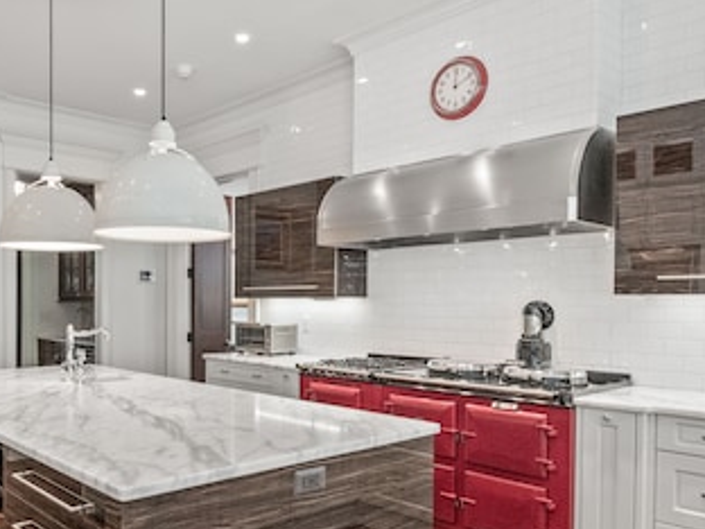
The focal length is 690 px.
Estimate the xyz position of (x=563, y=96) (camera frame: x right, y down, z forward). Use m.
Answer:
(1.00, -0.81, 3.74)

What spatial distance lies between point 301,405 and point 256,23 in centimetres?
274

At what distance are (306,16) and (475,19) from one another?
3.16 ft

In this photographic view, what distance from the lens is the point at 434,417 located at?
11.4 feet

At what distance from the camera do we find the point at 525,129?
12.6 feet

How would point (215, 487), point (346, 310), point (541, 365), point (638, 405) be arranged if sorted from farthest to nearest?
point (346, 310)
point (541, 365)
point (638, 405)
point (215, 487)

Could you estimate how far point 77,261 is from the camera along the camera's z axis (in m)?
7.40

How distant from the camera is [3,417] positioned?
209 centimetres

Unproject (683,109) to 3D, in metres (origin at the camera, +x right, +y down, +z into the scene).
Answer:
(1.36, -0.64, 3.31)

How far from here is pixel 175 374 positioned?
6326mm

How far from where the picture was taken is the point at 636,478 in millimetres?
2979

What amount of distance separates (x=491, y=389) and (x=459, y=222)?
88 cm

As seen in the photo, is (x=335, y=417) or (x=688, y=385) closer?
(x=335, y=417)

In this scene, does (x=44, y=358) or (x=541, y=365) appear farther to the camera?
(x=44, y=358)

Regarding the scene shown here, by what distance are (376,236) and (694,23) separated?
174cm

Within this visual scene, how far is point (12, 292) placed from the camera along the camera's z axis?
5.54 metres

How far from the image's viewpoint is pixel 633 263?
3.41 metres

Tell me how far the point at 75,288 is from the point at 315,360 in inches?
163

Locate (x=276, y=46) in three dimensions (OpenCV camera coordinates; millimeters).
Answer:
(-531, -1434, 4698)

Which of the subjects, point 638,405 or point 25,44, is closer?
point 638,405

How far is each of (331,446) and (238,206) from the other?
3.80m

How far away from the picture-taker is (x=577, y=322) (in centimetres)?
379

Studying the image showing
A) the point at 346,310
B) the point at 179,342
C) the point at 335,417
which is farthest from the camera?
the point at 179,342
